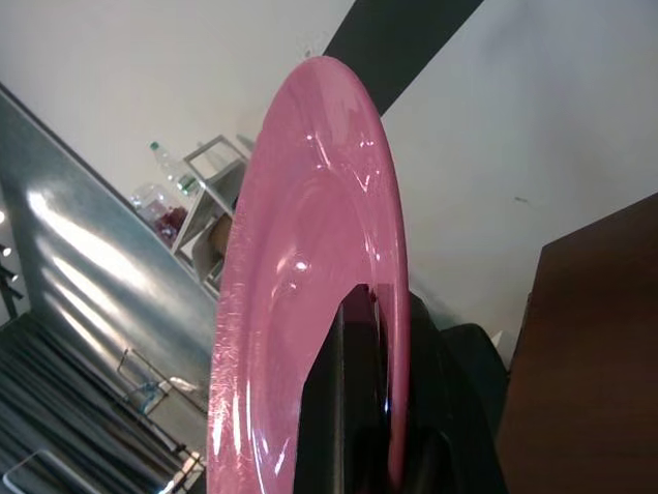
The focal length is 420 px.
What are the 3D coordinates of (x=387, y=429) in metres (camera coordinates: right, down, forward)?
(0.009, 0.029, 0.067)

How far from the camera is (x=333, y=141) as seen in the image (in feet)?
0.435

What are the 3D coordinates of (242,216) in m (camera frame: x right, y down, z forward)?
(-0.046, -0.016, 0.222)

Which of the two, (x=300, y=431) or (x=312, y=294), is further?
(x=312, y=294)

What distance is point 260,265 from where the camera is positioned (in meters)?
0.211

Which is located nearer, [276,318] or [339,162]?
[339,162]

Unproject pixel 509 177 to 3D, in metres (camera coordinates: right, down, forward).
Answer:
(0.390, -0.150, 0.897)

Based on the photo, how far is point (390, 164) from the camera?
8.2cm

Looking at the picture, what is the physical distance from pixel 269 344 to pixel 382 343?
0.399ft

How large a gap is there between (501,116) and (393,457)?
88.6 cm

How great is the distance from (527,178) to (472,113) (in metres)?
0.180

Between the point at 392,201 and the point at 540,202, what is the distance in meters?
0.930

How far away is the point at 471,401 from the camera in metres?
0.068

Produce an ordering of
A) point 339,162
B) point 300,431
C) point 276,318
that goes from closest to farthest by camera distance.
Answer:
point 300,431, point 339,162, point 276,318

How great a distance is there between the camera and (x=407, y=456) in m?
0.065

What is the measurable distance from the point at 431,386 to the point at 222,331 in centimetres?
18.0

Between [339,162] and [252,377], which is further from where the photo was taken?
[252,377]

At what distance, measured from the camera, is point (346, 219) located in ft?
0.460

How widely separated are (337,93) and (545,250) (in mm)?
581

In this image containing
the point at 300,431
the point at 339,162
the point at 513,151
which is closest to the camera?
the point at 300,431

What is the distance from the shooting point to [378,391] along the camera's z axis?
69mm

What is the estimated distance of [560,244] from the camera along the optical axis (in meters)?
0.579

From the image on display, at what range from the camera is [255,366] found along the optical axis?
0.201m
